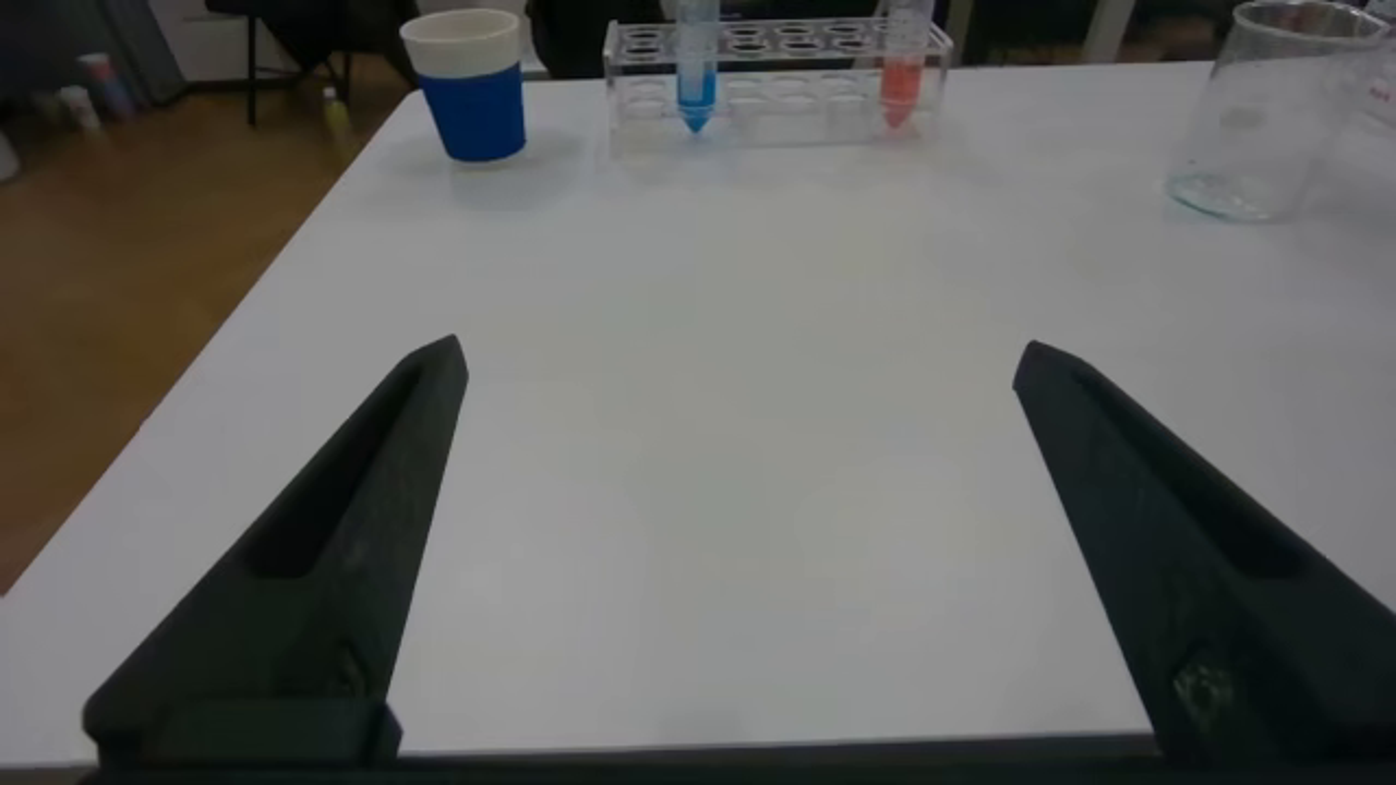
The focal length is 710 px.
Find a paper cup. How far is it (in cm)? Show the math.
Location: (463, 42)
Edges: (421, 88), (521, 82)
Size in the image = √((521 − 421)² + (88 − 82)²) = 100 px
Physical size ≈ 6.6 cm
Depth = focal length × physical size / size in the image = 710 × 6.6 / 100 = 46.9 cm
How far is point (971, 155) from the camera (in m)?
0.51
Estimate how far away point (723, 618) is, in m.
0.24
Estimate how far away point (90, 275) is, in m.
1.78
